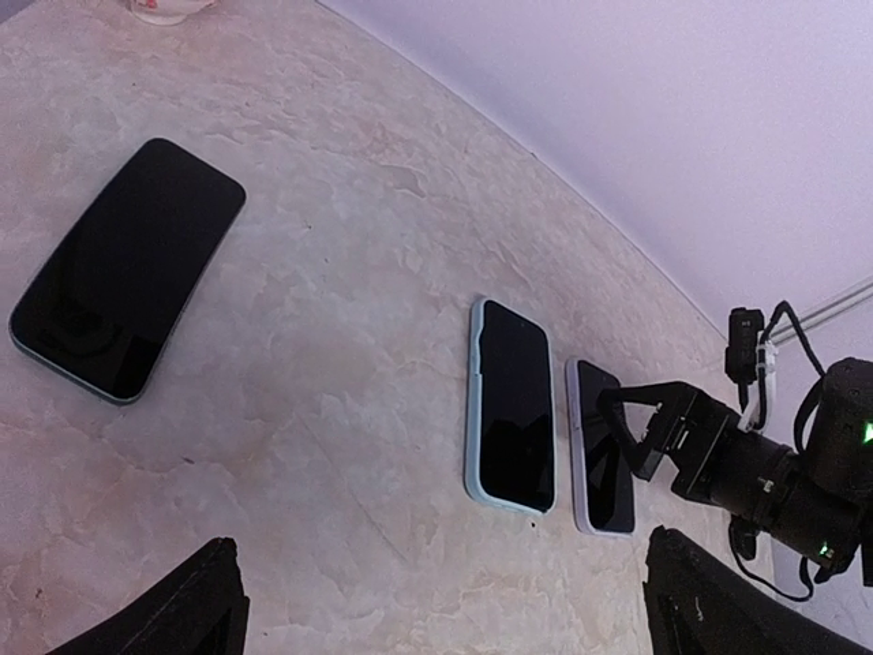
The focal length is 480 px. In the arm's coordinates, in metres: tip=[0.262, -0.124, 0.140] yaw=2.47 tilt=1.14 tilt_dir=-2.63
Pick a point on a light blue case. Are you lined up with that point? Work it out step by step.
Light blue case: at (474, 434)
Where the gripper would land if lowered vertically: (250, 570)
Gap right in the image: about 0.127 m
Gap up in the image: about 0.089 m
Image right, in the arm's axes = (cos(yaw), sin(yaw)) = (cos(2.47), sin(2.47)) = (-0.783, 0.622)
Image up, in the arm's axes = (-sin(yaw), cos(yaw)) = (-0.622, -0.783)
Move = gap right * image right + gap up * image up = 0.127 * (-0.783, 0.622) + 0.089 * (-0.622, -0.783) = (-0.155, 0.009) m
Target = tip + move = (0.262, -0.124) + (-0.155, 0.009) = (0.107, -0.115) m
Distance to move = sqrt((-0.155)^2 + 0.009^2) = 0.155 m
Lined up (within 0.02 m)? 0.155 >= 0.02, so no
